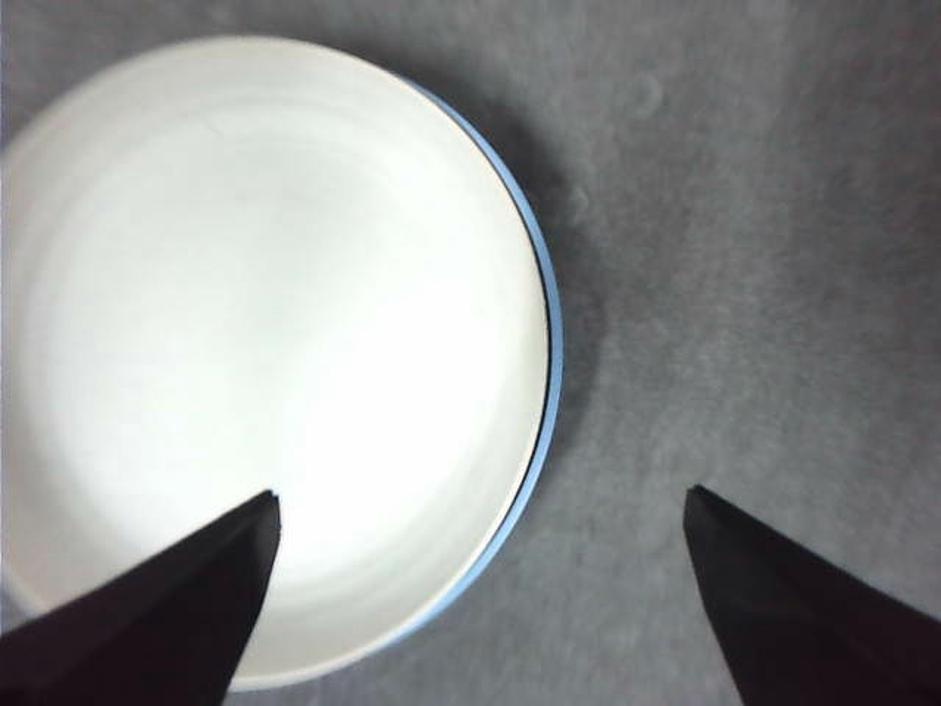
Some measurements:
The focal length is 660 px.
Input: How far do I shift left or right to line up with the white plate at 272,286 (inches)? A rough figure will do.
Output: For the white plate at 272,286: 3 inches to the left.
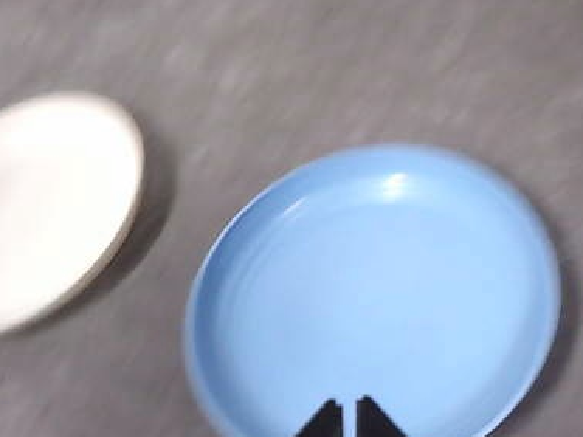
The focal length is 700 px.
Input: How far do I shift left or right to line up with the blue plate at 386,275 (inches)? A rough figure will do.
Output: For the blue plate at 386,275: 1 inch to the right.
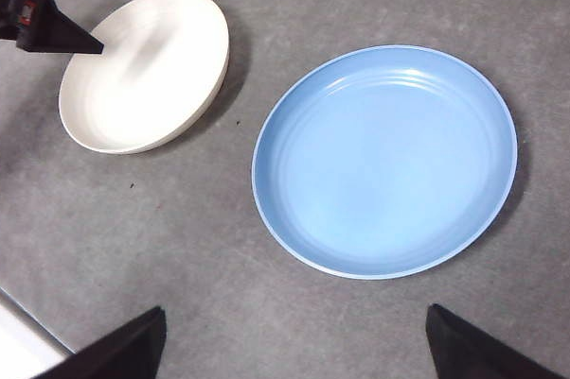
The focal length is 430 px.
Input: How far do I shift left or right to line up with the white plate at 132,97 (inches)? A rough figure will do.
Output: For the white plate at 132,97: 7 inches to the left.
